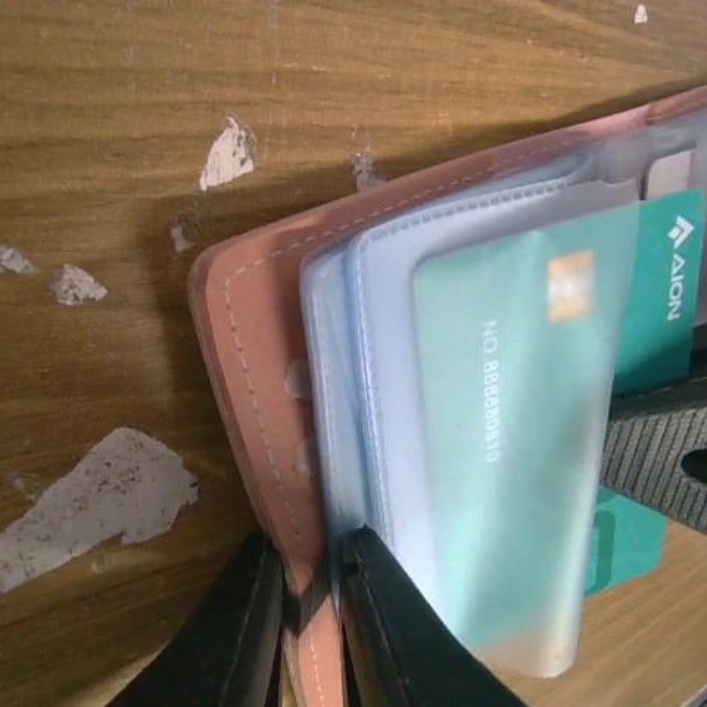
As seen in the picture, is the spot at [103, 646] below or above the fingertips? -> Below
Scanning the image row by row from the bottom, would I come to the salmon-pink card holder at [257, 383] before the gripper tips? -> No
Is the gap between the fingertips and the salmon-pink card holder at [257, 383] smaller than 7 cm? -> Yes
